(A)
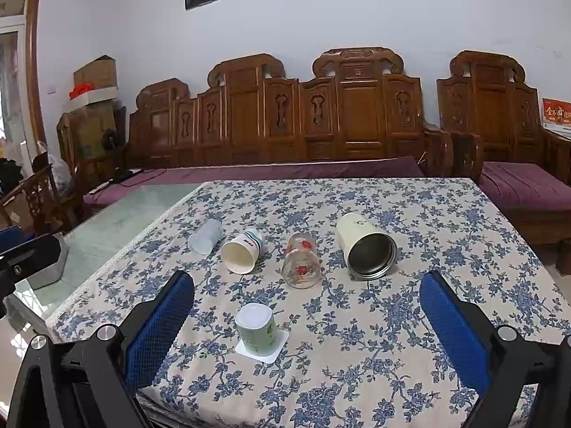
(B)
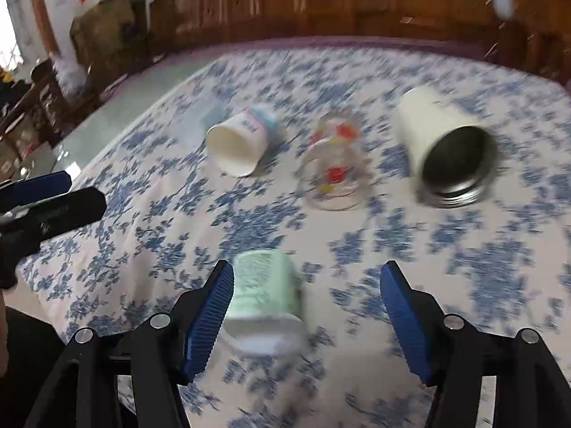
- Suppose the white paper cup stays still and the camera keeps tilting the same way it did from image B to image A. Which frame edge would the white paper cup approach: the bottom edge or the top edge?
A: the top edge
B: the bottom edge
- B
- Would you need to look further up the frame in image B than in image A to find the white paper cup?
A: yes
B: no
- A
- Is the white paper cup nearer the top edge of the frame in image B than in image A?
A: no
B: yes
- B
